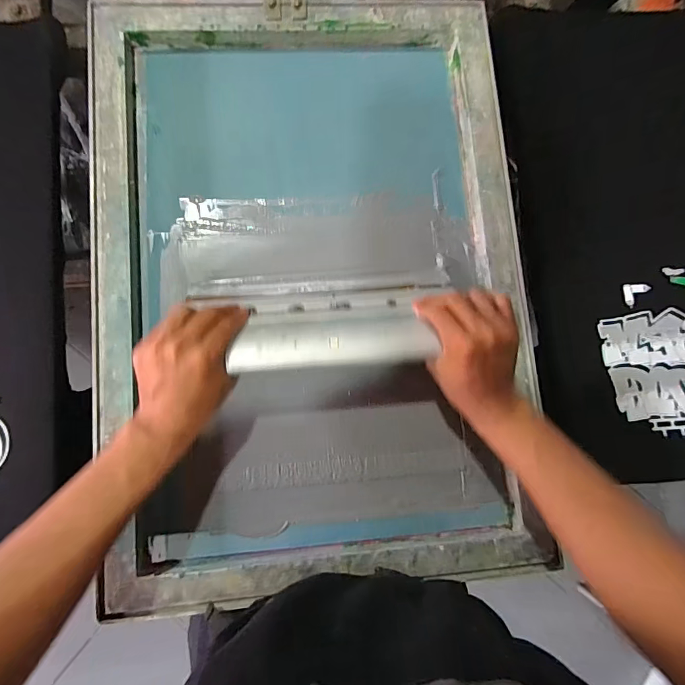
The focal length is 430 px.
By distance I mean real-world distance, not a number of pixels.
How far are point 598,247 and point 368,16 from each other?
413 mm

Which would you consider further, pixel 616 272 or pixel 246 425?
pixel 616 272

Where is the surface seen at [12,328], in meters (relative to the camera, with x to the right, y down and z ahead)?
(-0.364, -0.015, 0.456)

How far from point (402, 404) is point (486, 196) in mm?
265

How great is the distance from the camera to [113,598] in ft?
1.377

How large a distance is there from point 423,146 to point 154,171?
32.5 cm

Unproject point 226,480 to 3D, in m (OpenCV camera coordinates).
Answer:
(-0.127, 0.148, 0.465)

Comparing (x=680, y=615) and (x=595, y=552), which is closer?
(x=680, y=615)

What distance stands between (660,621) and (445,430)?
0.228 meters

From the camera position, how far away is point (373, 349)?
424mm

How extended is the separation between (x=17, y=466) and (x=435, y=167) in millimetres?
587

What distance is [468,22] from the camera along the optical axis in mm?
554

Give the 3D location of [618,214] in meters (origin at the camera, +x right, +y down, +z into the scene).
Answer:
(0.356, -0.167, 0.584)

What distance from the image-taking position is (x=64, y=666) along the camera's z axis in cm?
133.5

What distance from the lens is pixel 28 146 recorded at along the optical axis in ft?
1.514

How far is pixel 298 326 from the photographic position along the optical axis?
1.418 feet

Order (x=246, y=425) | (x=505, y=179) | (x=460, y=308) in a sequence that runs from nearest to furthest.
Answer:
(x=460, y=308), (x=246, y=425), (x=505, y=179)

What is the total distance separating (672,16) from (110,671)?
211.5 cm

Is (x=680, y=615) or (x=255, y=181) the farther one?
(x=255, y=181)

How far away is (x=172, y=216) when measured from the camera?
49.1cm

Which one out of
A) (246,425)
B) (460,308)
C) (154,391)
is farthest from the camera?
(246,425)

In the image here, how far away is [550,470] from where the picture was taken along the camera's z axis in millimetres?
406

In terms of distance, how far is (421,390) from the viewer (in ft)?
1.653
